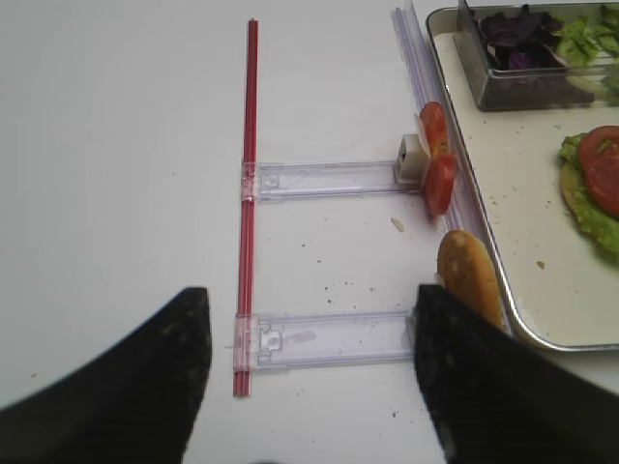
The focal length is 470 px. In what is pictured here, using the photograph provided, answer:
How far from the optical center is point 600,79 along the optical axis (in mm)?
434

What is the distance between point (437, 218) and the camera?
0.388 meters

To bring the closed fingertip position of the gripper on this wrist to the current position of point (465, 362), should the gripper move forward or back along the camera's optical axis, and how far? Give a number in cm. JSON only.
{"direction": "back", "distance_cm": 3.3}

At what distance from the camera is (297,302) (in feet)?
1.143

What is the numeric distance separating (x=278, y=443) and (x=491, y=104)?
1.127 ft

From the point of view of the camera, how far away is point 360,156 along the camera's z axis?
0.425 meters

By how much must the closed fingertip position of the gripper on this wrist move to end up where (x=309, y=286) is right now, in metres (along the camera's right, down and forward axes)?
(-0.002, 0.030, 0.234)

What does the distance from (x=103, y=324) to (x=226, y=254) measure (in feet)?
0.326

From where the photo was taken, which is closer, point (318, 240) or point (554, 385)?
point (554, 385)

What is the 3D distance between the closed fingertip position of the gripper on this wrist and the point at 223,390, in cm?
22.2

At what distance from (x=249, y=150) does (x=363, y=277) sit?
159 mm

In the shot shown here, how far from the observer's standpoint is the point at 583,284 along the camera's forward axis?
35.2 cm

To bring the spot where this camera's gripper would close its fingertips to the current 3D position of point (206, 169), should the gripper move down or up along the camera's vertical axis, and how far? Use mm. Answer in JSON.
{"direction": "up", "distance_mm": 63}

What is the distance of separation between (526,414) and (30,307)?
0.369m

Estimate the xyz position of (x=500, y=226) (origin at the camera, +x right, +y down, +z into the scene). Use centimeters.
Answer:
(15.2, 1.4, 38.1)

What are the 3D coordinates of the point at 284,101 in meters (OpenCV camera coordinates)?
(-0.025, -0.106, 0.464)

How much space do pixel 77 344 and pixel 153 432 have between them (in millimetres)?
290

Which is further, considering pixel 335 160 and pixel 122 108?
pixel 122 108

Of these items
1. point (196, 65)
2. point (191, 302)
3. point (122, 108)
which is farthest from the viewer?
point (196, 65)

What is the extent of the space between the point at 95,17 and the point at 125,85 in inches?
4.97

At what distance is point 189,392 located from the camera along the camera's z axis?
10.2 centimetres

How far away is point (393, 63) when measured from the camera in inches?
19.44

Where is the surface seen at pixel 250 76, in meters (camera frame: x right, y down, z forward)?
(-0.062, -0.135, 0.483)

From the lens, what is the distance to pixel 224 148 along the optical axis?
431 millimetres

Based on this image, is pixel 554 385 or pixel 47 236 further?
pixel 47 236

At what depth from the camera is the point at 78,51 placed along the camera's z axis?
1.665ft

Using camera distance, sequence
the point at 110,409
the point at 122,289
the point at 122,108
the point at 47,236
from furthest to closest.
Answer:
1. the point at 122,108
2. the point at 47,236
3. the point at 122,289
4. the point at 110,409
